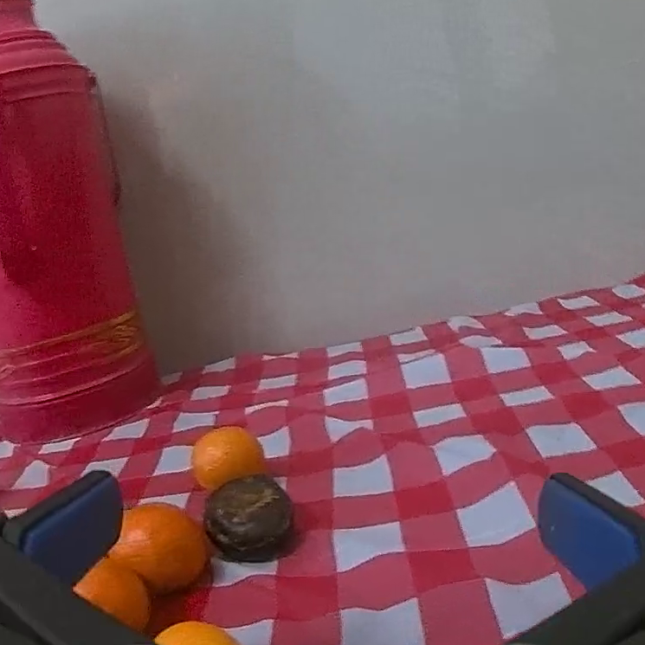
<question>How much distance separates the camera from the dark wrinkled round fruit at (250, 510)?</question>
<answer>~27.5 centimeters</answer>
<question>Can I get the width of the dark wrinkled round fruit at (250, 510)?</question>
<answer>~3.9 centimeters</answer>
